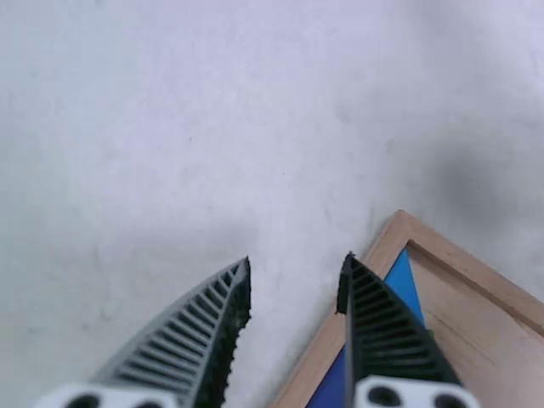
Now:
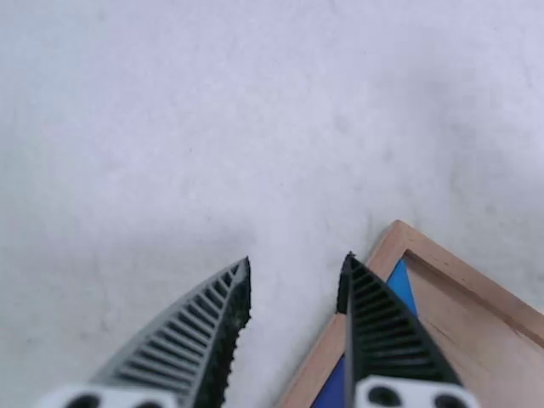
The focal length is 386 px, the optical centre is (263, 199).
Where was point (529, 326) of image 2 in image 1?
[532, 317]
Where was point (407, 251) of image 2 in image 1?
[410, 241]
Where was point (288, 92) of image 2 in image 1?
[289, 82]
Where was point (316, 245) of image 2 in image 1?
[317, 236]
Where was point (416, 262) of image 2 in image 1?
[418, 252]
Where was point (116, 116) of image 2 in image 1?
[115, 108]
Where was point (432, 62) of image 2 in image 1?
[435, 50]
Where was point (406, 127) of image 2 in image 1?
[409, 117]
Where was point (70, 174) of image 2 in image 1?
[71, 166]
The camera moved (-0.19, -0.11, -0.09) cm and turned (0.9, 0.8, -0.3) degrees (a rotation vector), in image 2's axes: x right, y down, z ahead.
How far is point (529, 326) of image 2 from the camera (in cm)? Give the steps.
Match in image 1: (532, 317)
Lens distortion: small
Without the rotation = (532, 317) rotated by (-0.9, -0.8, 0.3) degrees = (525, 324)
Shift in x = 525 - 529 = -4 px, too small to triangulate
Depth ≈ 15.9 cm
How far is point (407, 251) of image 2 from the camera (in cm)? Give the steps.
Match in image 1: (410, 241)
Lens distortion: small
Without the rotation = (410, 241) rotated by (-0.9, -0.8, 0.3) degrees = (404, 248)
Shift in x = 404 - 407 = -3 px, too small to triangulate
Depth ≈ 16.0 cm
